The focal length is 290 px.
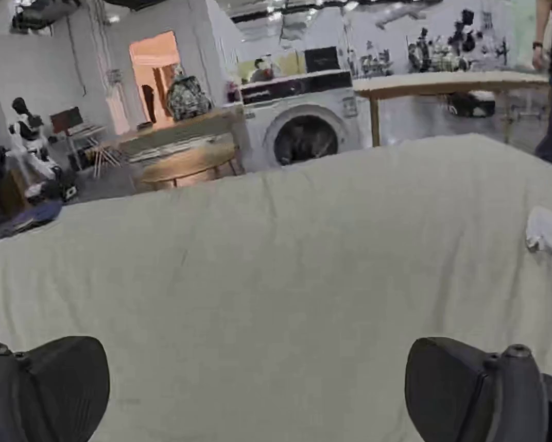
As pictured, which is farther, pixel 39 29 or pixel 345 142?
pixel 39 29

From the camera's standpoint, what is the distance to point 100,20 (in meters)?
4.507

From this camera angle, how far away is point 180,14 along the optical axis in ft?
16.185

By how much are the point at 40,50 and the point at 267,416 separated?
668.9 cm

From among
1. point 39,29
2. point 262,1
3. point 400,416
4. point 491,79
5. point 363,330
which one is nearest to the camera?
point 400,416

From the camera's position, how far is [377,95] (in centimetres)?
138.4

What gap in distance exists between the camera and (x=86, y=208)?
3.214ft

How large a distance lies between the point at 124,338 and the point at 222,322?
0.163 meters

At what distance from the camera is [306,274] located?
480mm

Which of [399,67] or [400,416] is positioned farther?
[399,67]

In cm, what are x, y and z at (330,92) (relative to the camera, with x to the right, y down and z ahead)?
(28.2, -63.6, 135.8)

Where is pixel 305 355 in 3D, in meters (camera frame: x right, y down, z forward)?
(0.038, 0.169, 0.346)

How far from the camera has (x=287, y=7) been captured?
20.180 feet

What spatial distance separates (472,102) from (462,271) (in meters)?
4.068

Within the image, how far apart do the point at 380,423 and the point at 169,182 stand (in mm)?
1666

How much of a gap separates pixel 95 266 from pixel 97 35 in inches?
252.81

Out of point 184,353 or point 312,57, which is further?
point 312,57

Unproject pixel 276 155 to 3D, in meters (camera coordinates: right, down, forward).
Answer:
(0.006, -0.348, 1.535)

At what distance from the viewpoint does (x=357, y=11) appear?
19.621ft

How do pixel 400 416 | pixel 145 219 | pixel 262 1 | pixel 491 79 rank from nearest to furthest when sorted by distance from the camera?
pixel 400 416 < pixel 145 219 < pixel 491 79 < pixel 262 1

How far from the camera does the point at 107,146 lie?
149.9cm

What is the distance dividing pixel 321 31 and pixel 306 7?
2.458ft

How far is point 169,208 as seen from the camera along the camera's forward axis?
2.728 ft
